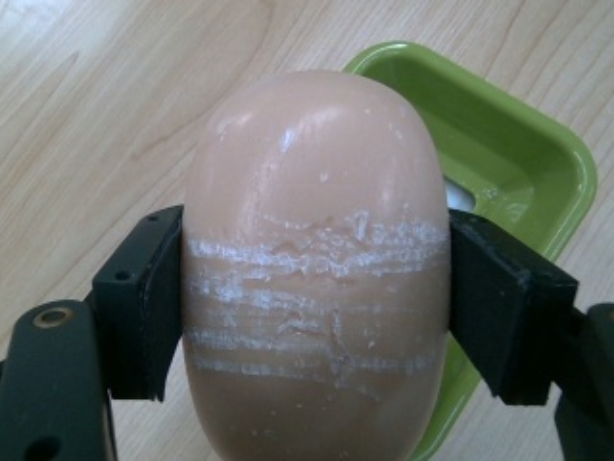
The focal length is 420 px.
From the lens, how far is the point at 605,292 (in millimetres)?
173

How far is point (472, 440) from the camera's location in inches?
6.33

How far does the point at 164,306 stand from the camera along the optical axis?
73mm

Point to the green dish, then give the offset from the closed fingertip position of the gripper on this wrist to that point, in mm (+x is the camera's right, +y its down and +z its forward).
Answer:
(501, 145), offset (73, -39, 48)

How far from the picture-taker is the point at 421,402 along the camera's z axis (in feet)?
0.26

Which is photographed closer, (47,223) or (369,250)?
(369,250)

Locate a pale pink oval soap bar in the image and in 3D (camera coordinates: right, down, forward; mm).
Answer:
(311, 260), at (1, 5, 73)

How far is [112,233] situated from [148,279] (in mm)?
123

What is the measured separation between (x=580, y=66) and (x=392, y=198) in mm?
167

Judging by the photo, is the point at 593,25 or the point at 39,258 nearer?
the point at 39,258

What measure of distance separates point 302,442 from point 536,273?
4.9cm

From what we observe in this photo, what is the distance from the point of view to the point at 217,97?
0.19 meters

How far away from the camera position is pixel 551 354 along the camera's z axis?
0.07 meters

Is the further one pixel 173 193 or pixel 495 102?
pixel 173 193

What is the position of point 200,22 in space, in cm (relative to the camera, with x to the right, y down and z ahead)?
(-5.1, -9.9, 19.3)

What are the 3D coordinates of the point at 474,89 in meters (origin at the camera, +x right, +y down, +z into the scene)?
(0.058, -0.049, 0.150)

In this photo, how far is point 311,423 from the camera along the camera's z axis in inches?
2.92

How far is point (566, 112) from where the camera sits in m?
0.19
